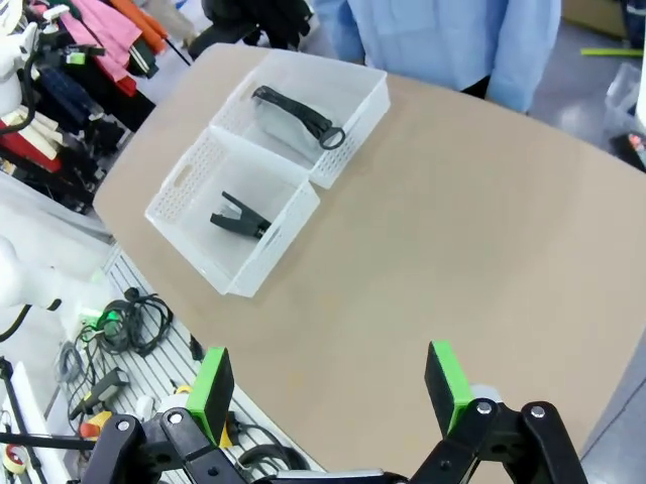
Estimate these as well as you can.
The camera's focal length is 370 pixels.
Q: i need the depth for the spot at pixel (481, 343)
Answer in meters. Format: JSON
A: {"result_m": 0.417}
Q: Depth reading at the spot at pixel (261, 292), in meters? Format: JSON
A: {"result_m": 0.571}
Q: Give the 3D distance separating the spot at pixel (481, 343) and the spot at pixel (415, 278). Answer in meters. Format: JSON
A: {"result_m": 0.125}
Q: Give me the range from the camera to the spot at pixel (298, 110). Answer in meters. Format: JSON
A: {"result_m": 0.555}
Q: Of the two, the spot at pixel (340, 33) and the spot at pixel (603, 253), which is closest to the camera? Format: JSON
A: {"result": "spot at pixel (603, 253)"}
